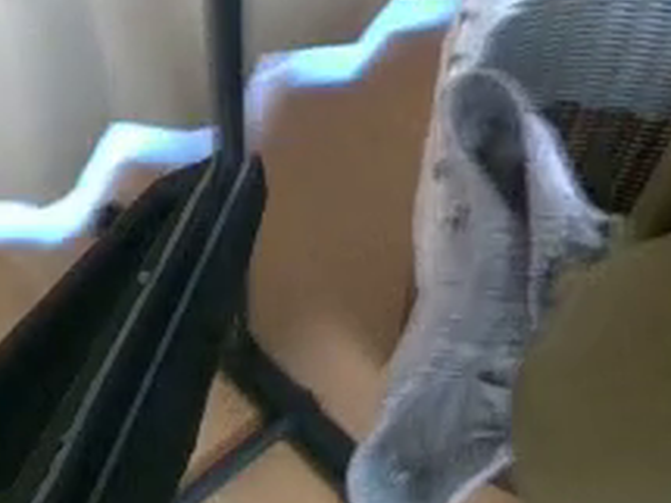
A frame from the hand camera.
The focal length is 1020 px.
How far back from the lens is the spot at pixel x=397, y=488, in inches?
21.4in
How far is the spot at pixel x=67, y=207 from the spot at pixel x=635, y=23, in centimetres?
56.8cm
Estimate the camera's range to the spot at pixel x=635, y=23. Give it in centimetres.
90.2cm
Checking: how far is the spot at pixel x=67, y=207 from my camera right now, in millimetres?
1046mm
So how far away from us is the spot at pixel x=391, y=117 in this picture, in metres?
1.167m
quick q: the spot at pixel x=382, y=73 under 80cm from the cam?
no
